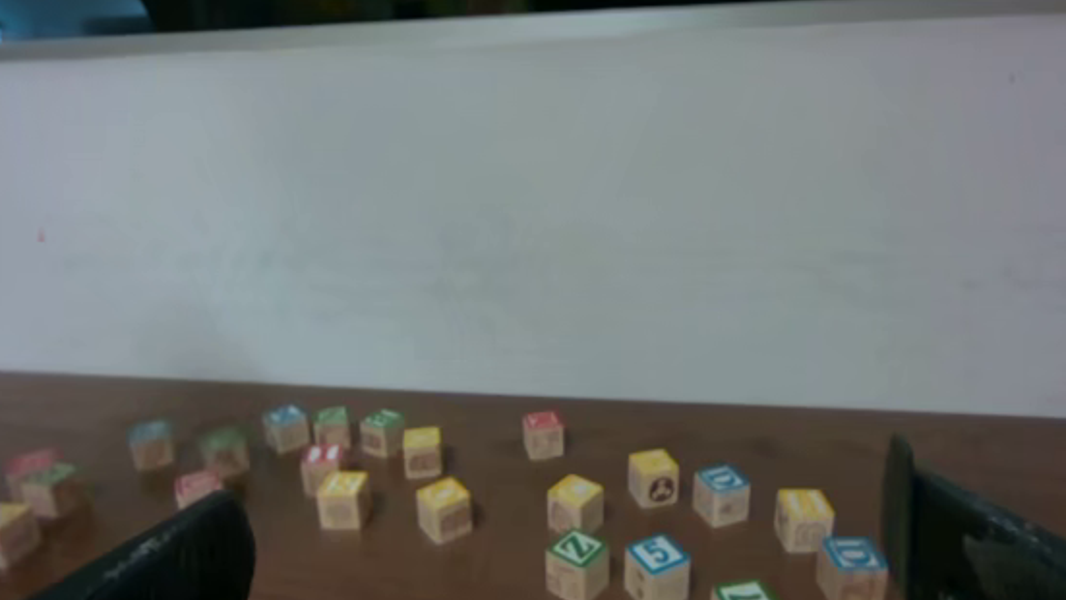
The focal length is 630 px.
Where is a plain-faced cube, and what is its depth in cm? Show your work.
Location: (801, 508)
Opposite edges: (804, 490), (804, 552)
Size in pixels = 552 - 490 = 62 px
True size ~ 4.1 cm
Depth = focal length * true size / size in pixels = 630 * 4.1 / 62 = 41.7 cm
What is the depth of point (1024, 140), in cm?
53.7
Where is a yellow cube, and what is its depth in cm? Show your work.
Location: (651, 465)
Opposite edges: (653, 450), (653, 506)
Size in pixels = 506 - 450 = 56 px
True size ~ 4.2 cm
Depth = focal length * true size / size in pixels = 630 * 4.2 / 56 = 47.2 cm
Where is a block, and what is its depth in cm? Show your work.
Location: (656, 560)
Opposite edges: (625, 574), (689, 574)
Size in pixels = 689 - 625 = 64 px
True size ~ 3.9 cm
Depth = focal length * true size / size in pixels = 630 * 3.9 / 64 = 38.4 cm
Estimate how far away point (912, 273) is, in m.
0.583
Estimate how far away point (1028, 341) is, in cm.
58.6
